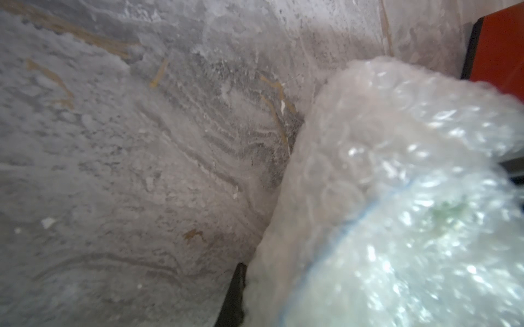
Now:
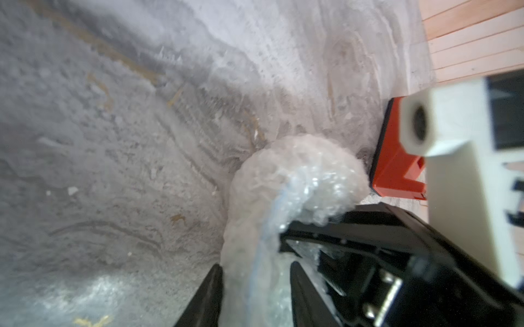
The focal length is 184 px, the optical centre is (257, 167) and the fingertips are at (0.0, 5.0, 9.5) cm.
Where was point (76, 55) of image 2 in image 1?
[5, 37]
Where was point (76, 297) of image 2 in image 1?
out of view
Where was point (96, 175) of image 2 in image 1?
[74, 198]
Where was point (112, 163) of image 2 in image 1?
[92, 179]
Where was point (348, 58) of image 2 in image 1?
out of view
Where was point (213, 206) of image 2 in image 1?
[238, 212]
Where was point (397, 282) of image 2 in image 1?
out of view
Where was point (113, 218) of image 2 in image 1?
[109, 248]
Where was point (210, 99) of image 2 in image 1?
[211, 68]
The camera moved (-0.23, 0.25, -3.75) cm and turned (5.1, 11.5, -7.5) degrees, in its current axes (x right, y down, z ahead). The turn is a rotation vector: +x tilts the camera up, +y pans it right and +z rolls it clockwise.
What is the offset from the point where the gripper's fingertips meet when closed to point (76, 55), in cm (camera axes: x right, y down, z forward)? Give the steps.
Match in image 1: (5, 37)
Lens distortion: small
With the camera's turn undone = (5, 37) rotated by (-5.1, -11.5, 7.5) degrees = (-83, -24)
Shift in x = -83 − 76 = -159 px
Pixels from centre = -83 − 257 = -340 px
Depth = (focal length × move right − pixels from centre × move ahead) / shift = (184 × (-0.23) − (-340) × (-3.75)) / (-159) = (-42.32 − 1275) / (-159) = -1317.32 / (-159) = 8.3 cm
Right of the camera ≈ -8.2 cm
Down from the camera ≈ -4.7 cm
Offset = (right, down, depth) − fingertips = (-8.2, -4.7, 8.3) − (0.0, 5.0, 9.5) = (-8.2, -9.7, -1.2) cm
Between the fingers? no
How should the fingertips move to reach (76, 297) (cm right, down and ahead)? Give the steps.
Match in image 1: out of view, so can't triangulate
Estimated depth ≈ 8.9 cm
Right of the camera ≈ -8.8 cm
Down from the camera ≈ 6.0 cm
Offset = (right, down, depth) − fingertips = (-8.8, 6.0, 8.9) − (0.0, 5.0, 9.5) = (-8.8, 1.0, -0.6) cm
Between the fingers? no
